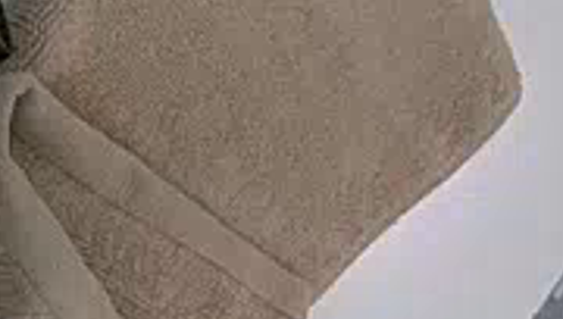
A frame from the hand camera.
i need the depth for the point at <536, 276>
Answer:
40.3 centimetres
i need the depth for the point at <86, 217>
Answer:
20.5 centimetres
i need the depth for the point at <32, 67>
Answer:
19.3 centimetres
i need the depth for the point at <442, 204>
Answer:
34.2 centimetres
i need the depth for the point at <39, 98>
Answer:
17.9 centimetres
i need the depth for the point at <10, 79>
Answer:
16.5 centimetres
